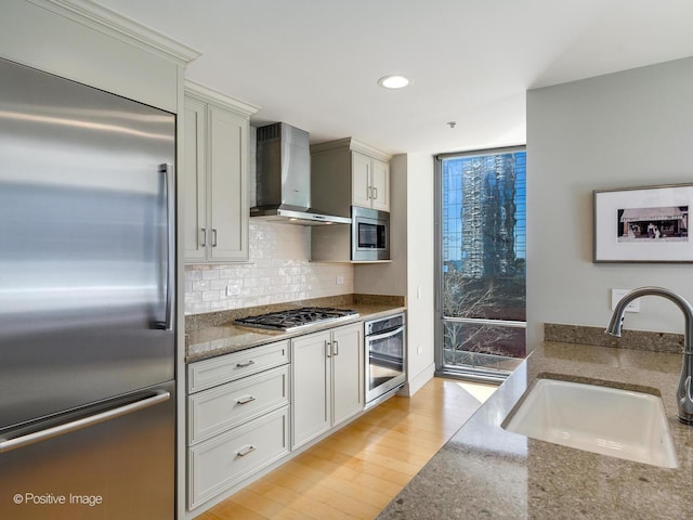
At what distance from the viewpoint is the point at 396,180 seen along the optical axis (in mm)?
4234

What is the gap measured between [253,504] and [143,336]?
48.9 inches

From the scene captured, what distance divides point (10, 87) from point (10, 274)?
645 millimetres

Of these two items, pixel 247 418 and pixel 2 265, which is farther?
pixel 247 418

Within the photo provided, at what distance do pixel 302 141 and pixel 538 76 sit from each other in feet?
5.77

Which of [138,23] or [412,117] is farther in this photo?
[412,117]

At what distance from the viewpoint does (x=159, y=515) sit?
1.91 m

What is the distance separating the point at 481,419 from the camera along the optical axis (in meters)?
1.16

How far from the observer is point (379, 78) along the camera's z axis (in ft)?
7.75

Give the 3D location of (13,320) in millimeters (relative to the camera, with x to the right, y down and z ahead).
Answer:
(-1143, 206, 1410)

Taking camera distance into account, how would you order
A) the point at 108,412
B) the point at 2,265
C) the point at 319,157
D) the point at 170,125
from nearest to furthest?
the point at 2,265 < the point at 108,412 < the point at 170,125 < the point at 319,157

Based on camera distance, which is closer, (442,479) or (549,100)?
(442,479)

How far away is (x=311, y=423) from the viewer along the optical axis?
2.92 m

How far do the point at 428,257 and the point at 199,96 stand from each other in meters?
2.96

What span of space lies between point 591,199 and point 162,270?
2.26 m

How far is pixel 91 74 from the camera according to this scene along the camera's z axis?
1645 millimetres

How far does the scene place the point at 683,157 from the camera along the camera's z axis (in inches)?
81.0

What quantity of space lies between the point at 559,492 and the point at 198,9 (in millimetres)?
1991

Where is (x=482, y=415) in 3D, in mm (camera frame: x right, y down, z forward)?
(394, 450, 1190)

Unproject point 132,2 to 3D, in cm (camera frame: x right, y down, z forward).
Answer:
(-84, -102, 162)

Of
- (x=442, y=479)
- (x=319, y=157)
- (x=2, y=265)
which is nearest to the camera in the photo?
(x=442, y=479)

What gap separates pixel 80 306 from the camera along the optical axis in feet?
5.19

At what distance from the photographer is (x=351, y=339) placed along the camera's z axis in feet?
10.9
